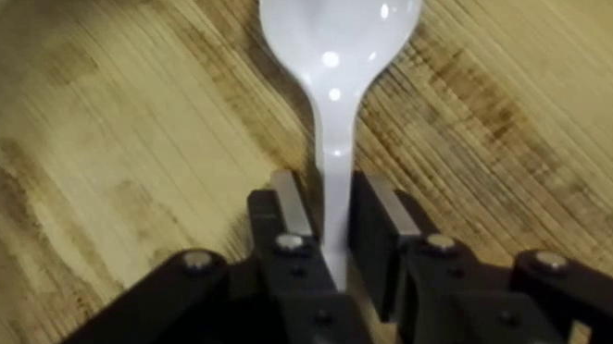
distance from camera to pixel (x=515, y=234)?
A) 14.7 inches
B) 3.4 inches
C) 7.1 inches
-> C
Estimate how far pixel (x=272, y=35) lies from pixel (x=147, y=105) in the physical scene.
A) 0.8 inches
B) 1.5 inches
-> B
How far from the camera would you say pixel (x=272, y=35) is?
A) 6.2 inches
B) 11.9 inches
-> A
Compute the norm of the vector from pixel (x=80, y=107) to pixel (x=515, y=234).
A) 4.7 inches
B) 31.6 inches
C) 16.8 inches
D) 8.9 inches
-> A
How far away does pixel (x=41, y=165) sit from the point where this was shot?
A) 6.4 inches
B) 9.7 inches
-> A
